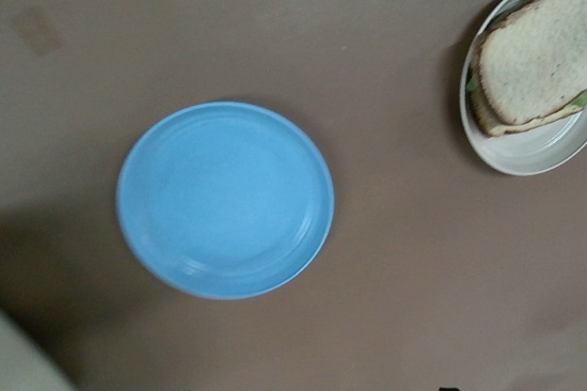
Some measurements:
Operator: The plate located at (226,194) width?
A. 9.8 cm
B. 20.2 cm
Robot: B
